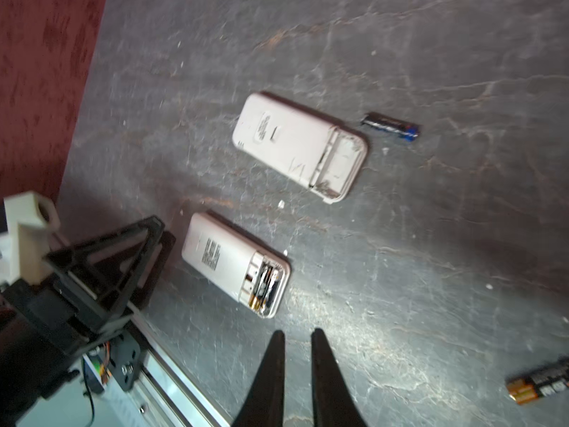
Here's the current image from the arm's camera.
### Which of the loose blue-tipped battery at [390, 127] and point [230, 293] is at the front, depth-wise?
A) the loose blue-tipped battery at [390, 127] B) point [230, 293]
A) the loose blue-tipped battery at [390, 127]

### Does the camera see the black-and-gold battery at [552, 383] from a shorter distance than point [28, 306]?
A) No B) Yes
B) Yes

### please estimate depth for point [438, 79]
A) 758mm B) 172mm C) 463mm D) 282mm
B) 172mm

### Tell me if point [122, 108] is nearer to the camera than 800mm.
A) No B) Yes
B) Yes

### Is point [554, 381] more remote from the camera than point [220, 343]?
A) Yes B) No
B) No

